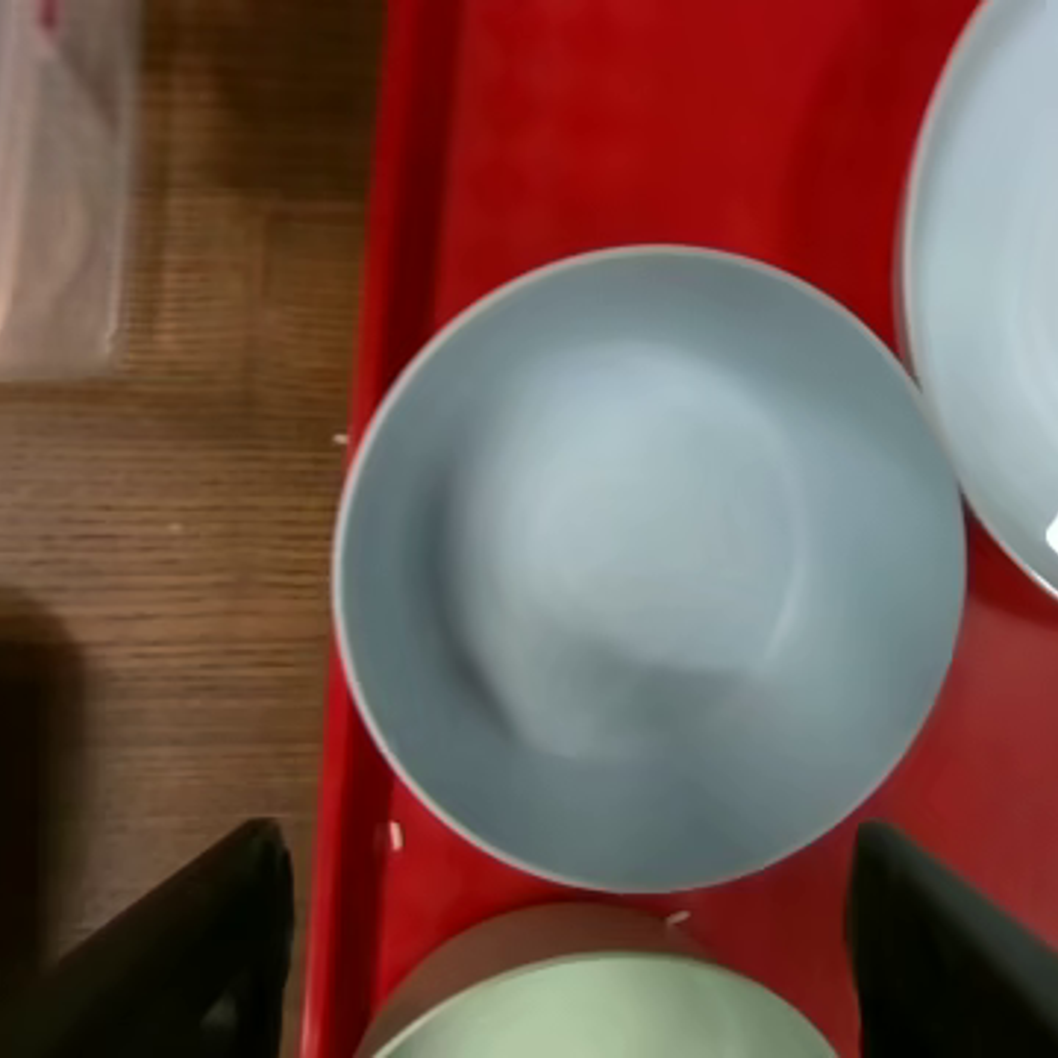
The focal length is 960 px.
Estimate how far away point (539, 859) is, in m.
0.179
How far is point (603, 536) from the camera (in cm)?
21.9
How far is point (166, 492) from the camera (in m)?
0.205
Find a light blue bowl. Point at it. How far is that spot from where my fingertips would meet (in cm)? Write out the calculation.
Where the fingertips would meet: at (567, 869), depth ~ 9.5 cm
Light blue bowl: at (650, 574), depth ~ 22.3 cm
Ahead = object depth - fingertip depth = 22.3 - 9.5 = 12.8 cm
Right of the fingertips ~ 1.8 cm
Down from the fingertips ~ -2.4 cm
Distance = sqrt(ahead**2 + right**2 + down**2) = sqrt(12.8**2 + 1.8**2 + (-2.4)**2) = 13.1 cm
